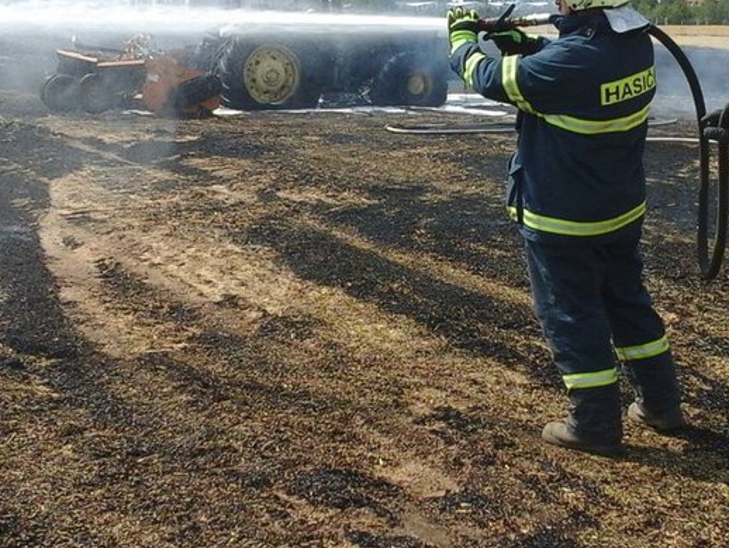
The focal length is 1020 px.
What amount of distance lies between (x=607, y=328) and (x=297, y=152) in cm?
798

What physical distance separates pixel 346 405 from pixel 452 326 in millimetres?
1283

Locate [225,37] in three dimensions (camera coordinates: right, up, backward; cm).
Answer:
(-230, 395, -1713)

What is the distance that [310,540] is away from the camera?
346cm

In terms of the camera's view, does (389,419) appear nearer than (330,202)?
Yes

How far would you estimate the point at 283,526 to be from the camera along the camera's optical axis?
3546mm

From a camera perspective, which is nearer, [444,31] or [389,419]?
[389,419]

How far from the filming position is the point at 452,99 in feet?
67.8

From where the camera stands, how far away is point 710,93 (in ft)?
71.5

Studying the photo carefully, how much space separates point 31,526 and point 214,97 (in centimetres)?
1212

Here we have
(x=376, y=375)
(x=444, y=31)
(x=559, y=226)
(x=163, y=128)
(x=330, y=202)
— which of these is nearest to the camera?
(x=559, y=226)

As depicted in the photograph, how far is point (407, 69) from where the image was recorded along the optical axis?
1803 centimetres

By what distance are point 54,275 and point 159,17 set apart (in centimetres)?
1690

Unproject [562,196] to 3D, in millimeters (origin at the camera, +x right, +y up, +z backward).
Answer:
(798, 312, -4060)

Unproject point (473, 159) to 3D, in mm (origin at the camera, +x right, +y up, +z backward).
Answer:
(1225, 1280, -11354)

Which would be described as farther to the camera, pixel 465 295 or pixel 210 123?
pixel 210 123

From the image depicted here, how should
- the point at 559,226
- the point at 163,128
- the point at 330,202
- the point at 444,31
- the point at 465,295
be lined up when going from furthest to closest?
the point at 444,31, the point at 163,128, the point at 330,202, the point at 465,295, the point at 559,226

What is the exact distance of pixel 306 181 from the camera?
9.94 meters

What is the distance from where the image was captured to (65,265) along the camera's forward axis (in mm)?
7107

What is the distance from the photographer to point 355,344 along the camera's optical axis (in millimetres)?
5461

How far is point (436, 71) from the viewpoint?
18.3m

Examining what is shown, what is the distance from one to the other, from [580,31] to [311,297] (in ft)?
9.10

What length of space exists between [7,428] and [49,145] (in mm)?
8570
